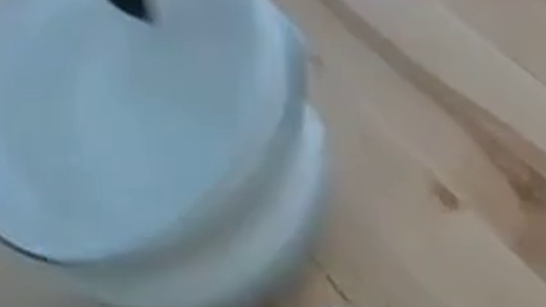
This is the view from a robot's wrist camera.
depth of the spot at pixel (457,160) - 15.6 inches
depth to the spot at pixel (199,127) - 11.4 inches
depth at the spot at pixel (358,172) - 16.1 inches
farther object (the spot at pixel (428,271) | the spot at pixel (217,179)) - the spot at pixel (428,271)
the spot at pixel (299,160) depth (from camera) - 12.0 inches
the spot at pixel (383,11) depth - 18.4 inches
